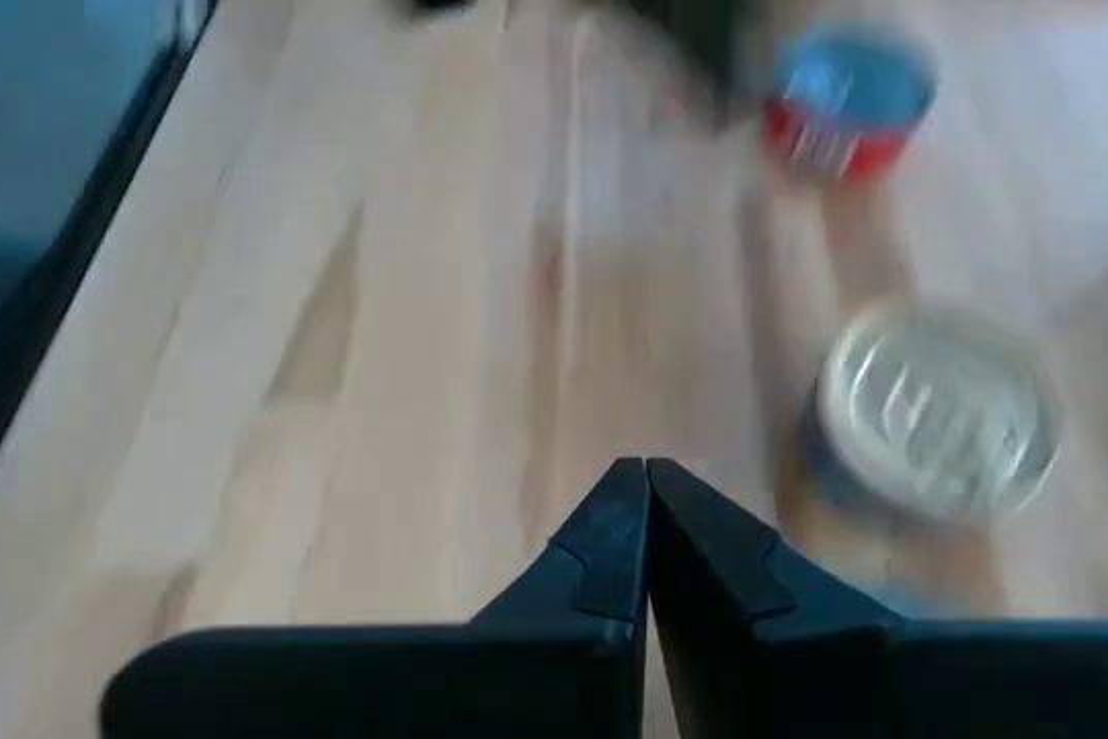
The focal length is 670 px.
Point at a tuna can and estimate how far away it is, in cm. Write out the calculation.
Location: (930, 440)
Opposite edges: (813, 390), (1056, 439)
Apparent span = sqrt((1056 - 813)^2 + (439 - 390)^2) = 248 px
Real span ≈ 8.6 cm
Distance from the camera = focal length * real span / apparent span = 670 * 8.6 / 248 = 23.2 cm
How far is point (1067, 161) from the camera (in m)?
0.373
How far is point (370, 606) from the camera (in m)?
0.244
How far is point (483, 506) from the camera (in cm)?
26.4
